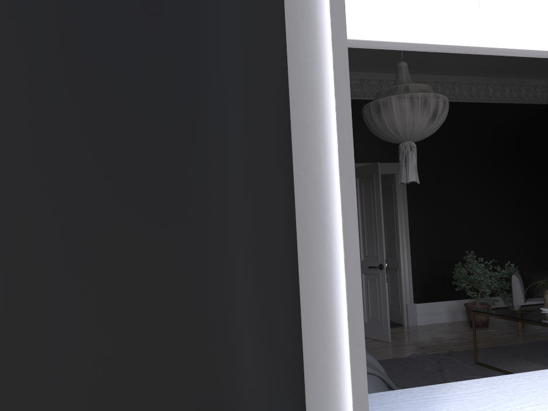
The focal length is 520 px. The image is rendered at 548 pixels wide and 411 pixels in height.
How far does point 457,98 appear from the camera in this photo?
27.8ft

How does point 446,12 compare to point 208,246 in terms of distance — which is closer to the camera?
point 208,246

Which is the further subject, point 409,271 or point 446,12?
point 409,271

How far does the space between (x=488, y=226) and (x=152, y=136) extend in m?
8.26

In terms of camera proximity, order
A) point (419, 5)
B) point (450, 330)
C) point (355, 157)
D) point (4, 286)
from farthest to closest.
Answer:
point (355, 157)
point (450, 330)
point (419, 5)
point (4, 286)

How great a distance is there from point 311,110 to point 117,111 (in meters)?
0.40

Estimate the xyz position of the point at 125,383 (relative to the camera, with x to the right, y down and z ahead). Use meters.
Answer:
(-0.30, 0.36, 1.05)

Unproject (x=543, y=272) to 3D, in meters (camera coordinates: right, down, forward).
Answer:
(3.63, 0.91, 6.95)

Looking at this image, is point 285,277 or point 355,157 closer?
point 285,277

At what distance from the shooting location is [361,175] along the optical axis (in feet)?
23.6

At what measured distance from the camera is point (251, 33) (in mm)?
1184

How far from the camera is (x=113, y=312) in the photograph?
3.48 feet

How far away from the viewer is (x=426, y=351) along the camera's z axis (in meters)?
6.11

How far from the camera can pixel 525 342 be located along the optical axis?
20.7 ft

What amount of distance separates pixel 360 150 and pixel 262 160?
23.0 feet

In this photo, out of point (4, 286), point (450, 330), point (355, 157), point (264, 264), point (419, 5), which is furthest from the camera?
point (355, 157)

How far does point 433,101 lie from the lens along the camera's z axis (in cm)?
452

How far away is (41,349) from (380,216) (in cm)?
614

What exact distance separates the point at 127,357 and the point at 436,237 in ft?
25.2

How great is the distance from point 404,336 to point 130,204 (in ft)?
21.7

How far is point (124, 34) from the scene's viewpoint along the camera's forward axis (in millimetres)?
1113

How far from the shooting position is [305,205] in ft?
3.63

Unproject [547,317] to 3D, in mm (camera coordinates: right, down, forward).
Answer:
(2476, 1017, 4652)
